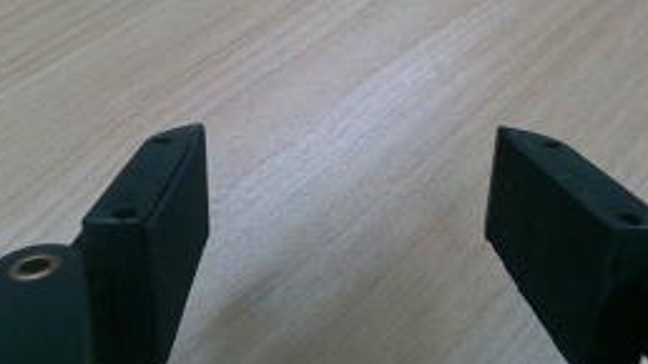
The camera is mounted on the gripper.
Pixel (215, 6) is 0.0 centimetres above the tabletop.
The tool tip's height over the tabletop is 2.0 centimetres.
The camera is 11.8 centimetres above the tabletop.
